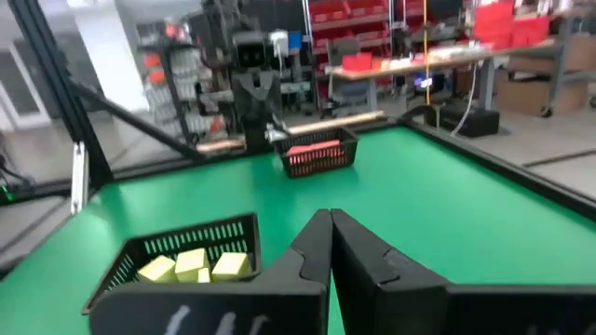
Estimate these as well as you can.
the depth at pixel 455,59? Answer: roughly 2471 mm
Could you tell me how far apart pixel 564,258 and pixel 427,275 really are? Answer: roughly 340 mm
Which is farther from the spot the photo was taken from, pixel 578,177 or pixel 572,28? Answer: pixel 572,28
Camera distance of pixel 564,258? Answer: roughly 297 mm
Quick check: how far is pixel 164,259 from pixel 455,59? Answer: roughly 2765 mm
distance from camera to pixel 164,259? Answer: roughly 322 mm
